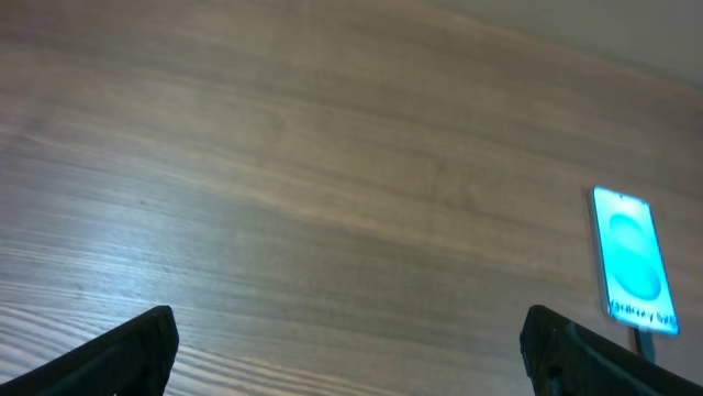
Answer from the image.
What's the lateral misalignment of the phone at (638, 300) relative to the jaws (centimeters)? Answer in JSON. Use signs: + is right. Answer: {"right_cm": 27.4}
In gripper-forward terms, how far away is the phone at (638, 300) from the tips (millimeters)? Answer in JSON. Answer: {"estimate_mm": 190}
